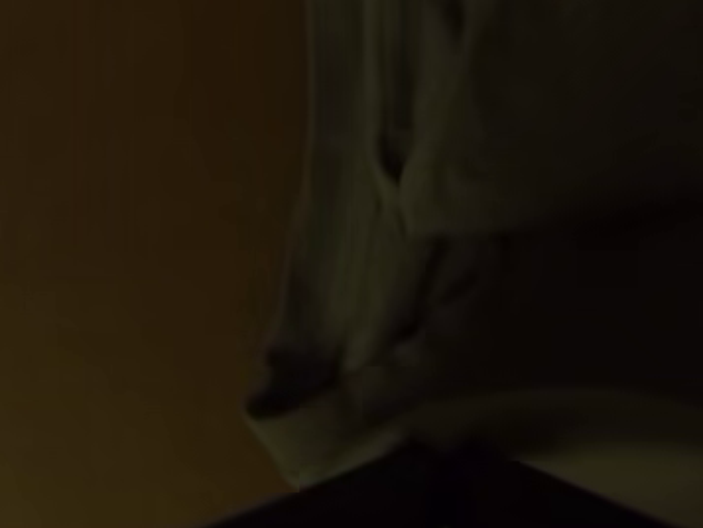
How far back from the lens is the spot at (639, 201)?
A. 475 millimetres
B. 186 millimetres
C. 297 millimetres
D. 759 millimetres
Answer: B.
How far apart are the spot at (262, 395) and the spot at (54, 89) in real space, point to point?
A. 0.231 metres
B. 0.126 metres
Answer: B.
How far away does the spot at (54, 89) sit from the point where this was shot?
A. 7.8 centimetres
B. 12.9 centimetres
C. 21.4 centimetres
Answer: C.
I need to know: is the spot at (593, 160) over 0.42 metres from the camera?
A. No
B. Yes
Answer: A.
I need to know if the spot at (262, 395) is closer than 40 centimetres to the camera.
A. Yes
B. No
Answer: A.
